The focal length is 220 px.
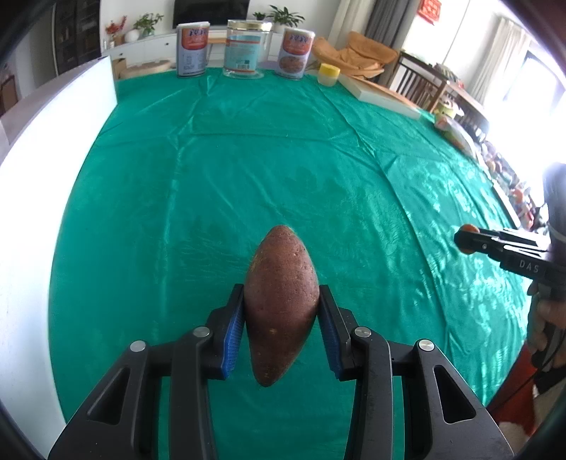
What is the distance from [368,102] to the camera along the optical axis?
15.88 inches

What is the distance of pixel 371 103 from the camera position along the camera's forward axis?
40.6cm

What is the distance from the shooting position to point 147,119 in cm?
22.7

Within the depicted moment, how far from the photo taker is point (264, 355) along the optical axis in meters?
0.089

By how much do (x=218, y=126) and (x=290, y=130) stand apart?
0.092 m

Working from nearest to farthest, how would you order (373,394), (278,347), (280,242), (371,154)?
(373,394)
(278,347)
(280,242)
(371,154)

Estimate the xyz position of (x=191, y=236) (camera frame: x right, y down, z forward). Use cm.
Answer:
(-6.7, 0.2, 15.5)

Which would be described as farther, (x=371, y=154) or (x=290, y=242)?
(x=371, y=154)

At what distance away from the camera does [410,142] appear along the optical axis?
1.108 ft

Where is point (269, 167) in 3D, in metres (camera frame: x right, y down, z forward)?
(-0.011, -0.067, 0.211)

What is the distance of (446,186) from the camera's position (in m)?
0.285

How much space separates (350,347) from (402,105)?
56.7cm

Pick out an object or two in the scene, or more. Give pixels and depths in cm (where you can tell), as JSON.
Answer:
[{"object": "flat box", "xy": [382, 95], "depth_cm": 40.0}, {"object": "green tablecloth", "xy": [247, 170], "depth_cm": 20.3}, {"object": "small yellow jar", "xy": [328, 73], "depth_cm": 38.1}, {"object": "glass jar", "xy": [247, 50]}, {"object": "white board", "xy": [32, 170]}, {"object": "orange", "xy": [470, 228]}]

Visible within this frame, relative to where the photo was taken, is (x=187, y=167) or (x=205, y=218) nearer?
(x=205, y=218)

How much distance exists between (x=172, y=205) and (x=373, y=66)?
1998 mm

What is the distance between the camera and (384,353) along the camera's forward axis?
6.1cm

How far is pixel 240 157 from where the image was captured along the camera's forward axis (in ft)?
0.691

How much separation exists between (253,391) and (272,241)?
93 millimetres
